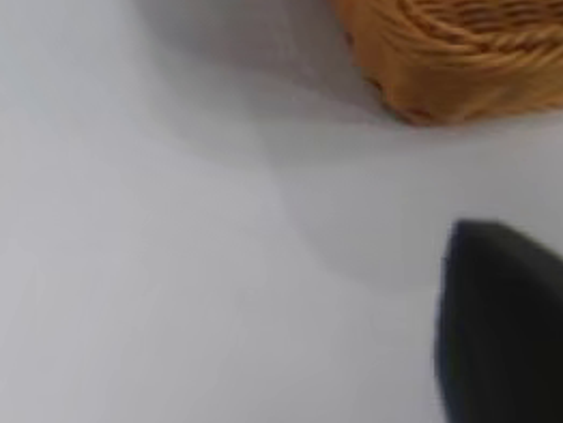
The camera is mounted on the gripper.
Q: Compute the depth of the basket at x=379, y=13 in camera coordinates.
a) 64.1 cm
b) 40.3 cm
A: b
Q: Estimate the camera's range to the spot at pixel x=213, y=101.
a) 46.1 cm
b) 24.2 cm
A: a
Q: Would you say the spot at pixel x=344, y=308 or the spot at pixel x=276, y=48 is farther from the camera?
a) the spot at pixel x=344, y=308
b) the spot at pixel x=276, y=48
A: b
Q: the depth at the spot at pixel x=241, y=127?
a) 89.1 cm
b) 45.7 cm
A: b
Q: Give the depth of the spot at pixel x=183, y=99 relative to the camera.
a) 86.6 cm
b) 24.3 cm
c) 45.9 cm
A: c
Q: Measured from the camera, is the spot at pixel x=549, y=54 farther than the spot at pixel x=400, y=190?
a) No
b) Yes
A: a
